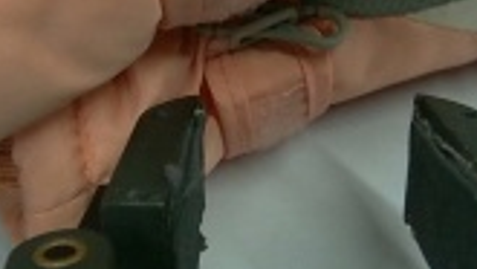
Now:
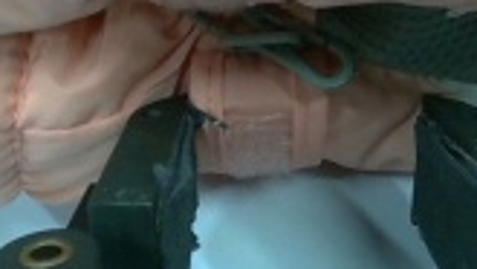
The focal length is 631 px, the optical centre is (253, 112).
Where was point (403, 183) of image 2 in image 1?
out of view
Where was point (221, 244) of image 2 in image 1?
out of view
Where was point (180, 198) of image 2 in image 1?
on the gripper
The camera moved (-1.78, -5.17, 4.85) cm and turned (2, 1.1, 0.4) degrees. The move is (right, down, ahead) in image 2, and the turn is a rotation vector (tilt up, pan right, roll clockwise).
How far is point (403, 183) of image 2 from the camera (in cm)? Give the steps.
In image 1: out of view, so can't triangulate
Depth ≈ 12.0 cm
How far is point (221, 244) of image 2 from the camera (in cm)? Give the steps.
In image 1: out of view, so can't triangulate
Depth ≈ 11.9 cm
